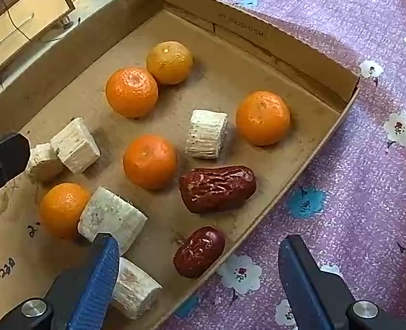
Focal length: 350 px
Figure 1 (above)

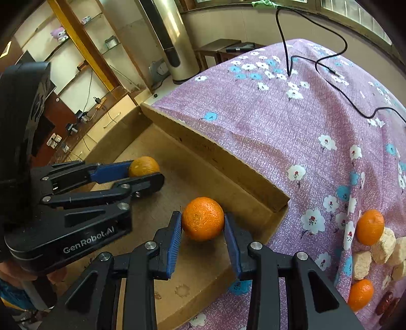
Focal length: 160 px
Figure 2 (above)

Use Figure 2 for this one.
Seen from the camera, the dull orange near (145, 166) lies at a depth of 0.142 meters.
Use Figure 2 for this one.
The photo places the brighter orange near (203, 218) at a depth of 0.110 meters.
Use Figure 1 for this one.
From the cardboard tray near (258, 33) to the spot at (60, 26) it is 1.719 meters.
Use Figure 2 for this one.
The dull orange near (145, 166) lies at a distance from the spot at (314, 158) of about 0.178 meters.
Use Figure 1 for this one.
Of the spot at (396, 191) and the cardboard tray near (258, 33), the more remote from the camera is the cardboard tray near (258, 33).
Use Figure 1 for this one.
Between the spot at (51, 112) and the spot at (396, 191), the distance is 0.266 meters.
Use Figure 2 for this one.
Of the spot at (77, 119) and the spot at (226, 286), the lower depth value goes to the spot at (226, 286).
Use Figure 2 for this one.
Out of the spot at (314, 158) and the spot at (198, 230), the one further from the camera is the spot at (314, 158).
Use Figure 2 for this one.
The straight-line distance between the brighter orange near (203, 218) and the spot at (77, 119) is 1.931 meters.
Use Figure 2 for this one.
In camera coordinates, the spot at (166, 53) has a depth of 1.258 meters.
